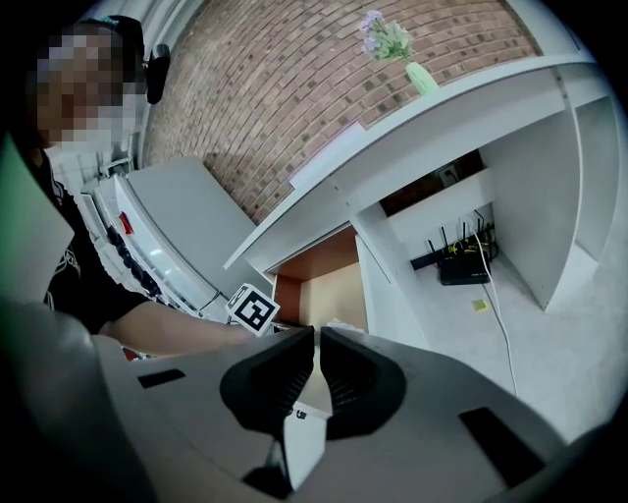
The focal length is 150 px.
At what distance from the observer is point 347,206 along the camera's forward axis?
246 mm

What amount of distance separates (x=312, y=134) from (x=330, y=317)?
0.825 metres

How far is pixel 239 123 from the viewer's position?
26.52 inches

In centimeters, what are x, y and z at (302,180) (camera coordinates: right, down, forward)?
(-2.4, -12.9, 25.6)

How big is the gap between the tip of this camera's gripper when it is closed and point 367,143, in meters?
0.179

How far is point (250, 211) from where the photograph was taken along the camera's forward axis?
1.051 metres

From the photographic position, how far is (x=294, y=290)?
1.605 feet

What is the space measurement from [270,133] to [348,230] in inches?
31.85

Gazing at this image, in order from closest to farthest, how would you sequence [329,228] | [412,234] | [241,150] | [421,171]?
[421,171]
[329,228]
[412,234]
[241,150]

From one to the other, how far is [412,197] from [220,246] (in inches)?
43.62

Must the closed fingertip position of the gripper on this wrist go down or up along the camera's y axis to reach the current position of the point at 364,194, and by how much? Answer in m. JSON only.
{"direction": "up", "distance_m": 0.148}

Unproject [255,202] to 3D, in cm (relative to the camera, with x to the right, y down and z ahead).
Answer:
(-43.3, -34.4, 99.3)

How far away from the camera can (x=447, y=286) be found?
25.80 inches

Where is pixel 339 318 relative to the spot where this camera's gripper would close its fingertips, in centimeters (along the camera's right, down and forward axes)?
(6.5, 11.8, 24.4)

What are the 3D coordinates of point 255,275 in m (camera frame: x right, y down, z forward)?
(-0.370, 0.152, 0.865)

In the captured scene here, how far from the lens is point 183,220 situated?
2.060 ft

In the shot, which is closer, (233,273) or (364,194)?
(364,194)

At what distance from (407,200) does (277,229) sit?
761mm

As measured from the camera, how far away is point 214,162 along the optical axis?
871 mm

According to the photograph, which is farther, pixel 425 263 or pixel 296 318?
pixel 425 263

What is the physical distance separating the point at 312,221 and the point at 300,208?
33mm

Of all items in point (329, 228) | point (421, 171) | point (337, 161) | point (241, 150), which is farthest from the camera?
point (241, 150)

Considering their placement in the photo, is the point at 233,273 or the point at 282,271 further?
the point at 233,273

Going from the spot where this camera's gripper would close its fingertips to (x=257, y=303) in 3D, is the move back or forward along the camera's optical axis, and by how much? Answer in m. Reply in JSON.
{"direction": "forward", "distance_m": 0.135}

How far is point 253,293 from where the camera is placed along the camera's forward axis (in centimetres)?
24.5

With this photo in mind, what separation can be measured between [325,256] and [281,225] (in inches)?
5.22

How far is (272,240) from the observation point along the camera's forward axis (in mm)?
333
